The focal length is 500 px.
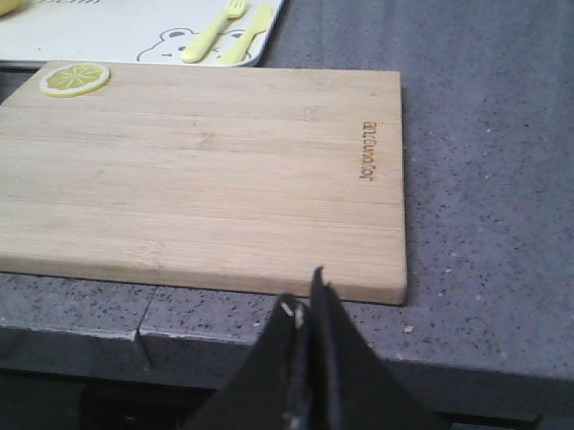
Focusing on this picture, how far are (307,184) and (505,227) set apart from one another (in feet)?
0.418

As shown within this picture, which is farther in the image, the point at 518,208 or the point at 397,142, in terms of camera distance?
the point at 397,142

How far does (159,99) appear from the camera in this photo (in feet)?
1.361

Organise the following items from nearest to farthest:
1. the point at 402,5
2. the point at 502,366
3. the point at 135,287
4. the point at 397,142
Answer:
the point at 502,366
the point at 135,287
the point at 397,142
the point at 402,5

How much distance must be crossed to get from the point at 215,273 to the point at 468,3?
1.622ft

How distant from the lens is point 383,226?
29.5 centimetres

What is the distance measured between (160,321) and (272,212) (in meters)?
0.090

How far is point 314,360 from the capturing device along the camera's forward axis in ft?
0.317

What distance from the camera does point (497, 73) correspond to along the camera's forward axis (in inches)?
18.03

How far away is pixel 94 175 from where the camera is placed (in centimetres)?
34.3

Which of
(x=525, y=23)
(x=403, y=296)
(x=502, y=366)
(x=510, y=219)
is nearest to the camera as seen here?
(x=502, y=366)

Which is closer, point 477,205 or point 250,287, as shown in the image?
point 250,287

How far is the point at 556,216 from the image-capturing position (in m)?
0.316

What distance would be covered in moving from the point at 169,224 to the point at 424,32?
37.6cm

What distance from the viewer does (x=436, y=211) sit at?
12.79 inches

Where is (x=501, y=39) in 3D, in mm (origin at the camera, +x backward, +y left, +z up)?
(-509, -223, 182)

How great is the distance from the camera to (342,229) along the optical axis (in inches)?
11.59

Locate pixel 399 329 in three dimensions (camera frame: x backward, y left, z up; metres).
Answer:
(-0.261, -0.059, -0.060)

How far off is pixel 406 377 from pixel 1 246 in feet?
0.785

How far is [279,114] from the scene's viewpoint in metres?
0.389

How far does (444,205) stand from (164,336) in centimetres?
19.3

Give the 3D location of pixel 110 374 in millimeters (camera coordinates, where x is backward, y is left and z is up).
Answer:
(-292, 100, -91)

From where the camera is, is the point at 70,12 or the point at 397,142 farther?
the point at 70,12
